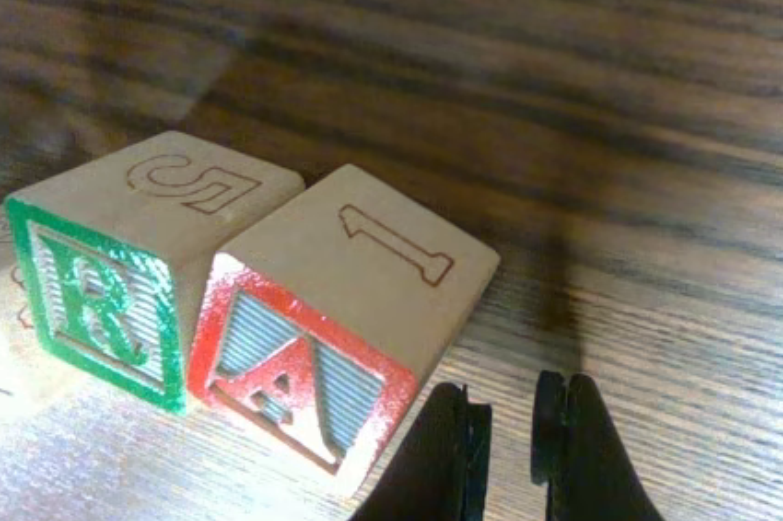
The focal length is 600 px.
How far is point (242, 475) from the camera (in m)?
0.149
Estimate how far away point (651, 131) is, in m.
0.080
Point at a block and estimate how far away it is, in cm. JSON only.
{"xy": [122, 225], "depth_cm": 8.1}
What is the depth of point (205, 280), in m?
0.084
